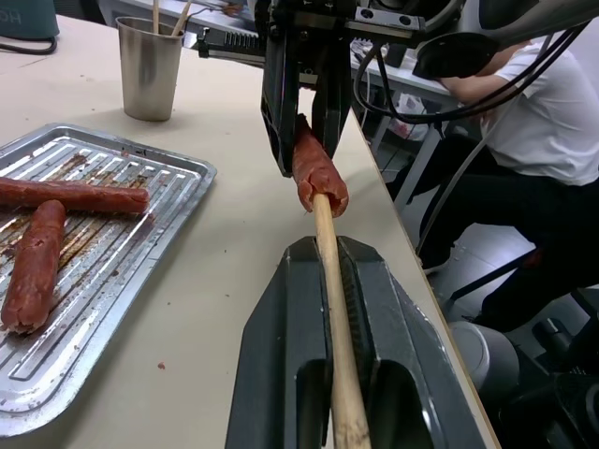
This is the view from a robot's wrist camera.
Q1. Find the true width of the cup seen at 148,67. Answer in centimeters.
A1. 5.4

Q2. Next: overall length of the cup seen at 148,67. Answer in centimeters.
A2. 10.3

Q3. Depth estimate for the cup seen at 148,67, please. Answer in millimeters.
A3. 361

